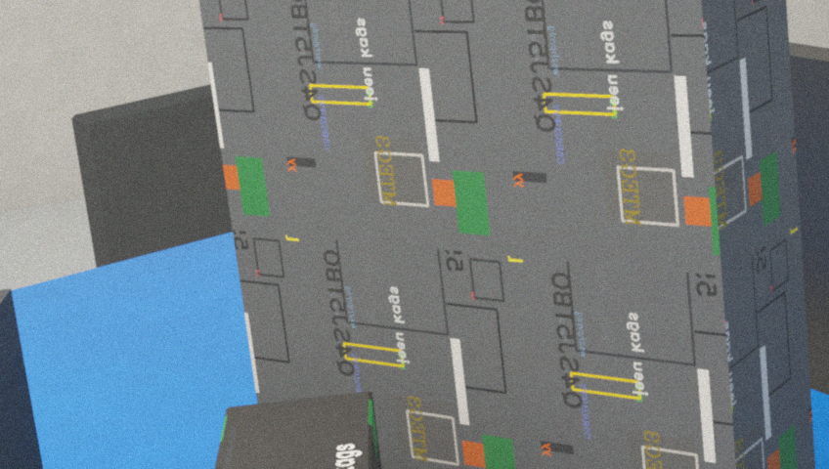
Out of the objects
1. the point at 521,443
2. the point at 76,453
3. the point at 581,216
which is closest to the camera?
the point at 581,216

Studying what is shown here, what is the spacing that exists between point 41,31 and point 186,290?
294.1cm

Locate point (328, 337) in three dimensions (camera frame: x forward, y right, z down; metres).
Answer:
(0.683, -0.029, 0.035)

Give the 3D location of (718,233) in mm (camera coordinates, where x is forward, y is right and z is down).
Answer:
(581, 89, 0)

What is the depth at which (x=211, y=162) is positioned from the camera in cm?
220.5

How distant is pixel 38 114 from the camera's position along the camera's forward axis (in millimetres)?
4040

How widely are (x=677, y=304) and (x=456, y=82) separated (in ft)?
0.321

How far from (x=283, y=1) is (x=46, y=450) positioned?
1.187 feet

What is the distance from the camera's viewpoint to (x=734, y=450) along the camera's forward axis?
600mm

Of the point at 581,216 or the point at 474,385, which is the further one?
the point at 474,385

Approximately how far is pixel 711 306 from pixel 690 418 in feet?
0.127

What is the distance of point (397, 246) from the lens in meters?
0.653

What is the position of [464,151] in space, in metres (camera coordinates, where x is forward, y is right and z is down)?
(0.626, 0.016, -0.026)

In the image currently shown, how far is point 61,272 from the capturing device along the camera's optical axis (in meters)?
3.602

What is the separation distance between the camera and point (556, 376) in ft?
2.070

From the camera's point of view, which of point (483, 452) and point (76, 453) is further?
point (76, 453)

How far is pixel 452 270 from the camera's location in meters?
0.643

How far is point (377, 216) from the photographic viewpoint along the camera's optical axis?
2.146ft

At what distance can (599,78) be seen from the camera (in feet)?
1.932

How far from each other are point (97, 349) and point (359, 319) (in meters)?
0.430

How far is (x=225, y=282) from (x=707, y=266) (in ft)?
2.002

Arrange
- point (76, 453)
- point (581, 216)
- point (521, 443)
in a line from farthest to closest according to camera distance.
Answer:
1. point (76, 453)
2. point (521, 443)
3. point (581, 216)

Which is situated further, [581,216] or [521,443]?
[521,443]
